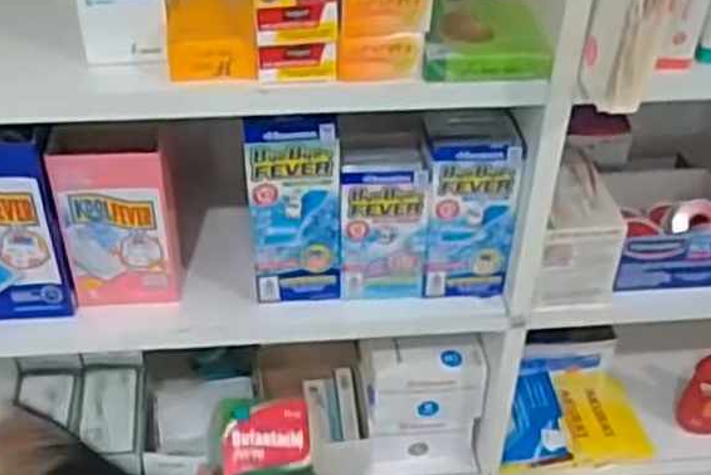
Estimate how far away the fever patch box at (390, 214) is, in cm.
76.1
